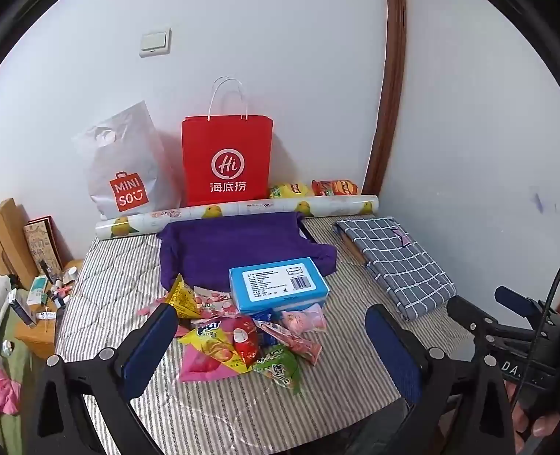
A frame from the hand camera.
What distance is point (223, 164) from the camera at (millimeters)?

About 543 millimeters.

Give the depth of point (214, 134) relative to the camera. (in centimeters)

About 49.3 centimeters from the camera.

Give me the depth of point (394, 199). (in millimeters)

Its depth is about 795 millimeters.

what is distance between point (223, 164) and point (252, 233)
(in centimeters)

About 19.2 centimeters.

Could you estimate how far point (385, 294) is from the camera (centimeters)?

It's roughly 44.1 centimeters from the lens.

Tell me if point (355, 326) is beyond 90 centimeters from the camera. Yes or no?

No.

